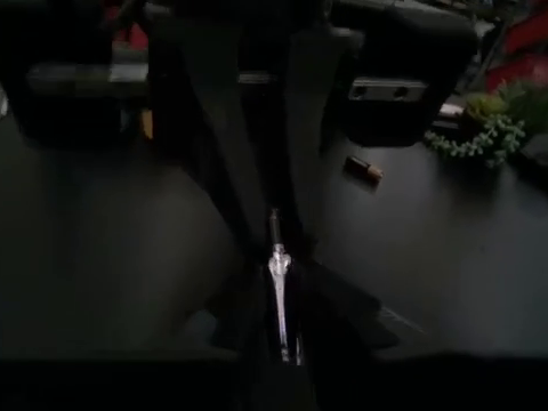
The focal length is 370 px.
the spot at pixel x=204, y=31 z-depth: 11.7 centimeters.
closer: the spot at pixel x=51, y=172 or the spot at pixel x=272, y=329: The spot at pixel x=272, y=329.
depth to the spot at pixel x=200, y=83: 11.1 centimeters.
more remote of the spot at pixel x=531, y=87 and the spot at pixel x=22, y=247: The spot at pixel x=531, y=87.
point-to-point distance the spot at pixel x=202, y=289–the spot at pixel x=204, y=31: 19.7 centimeters.
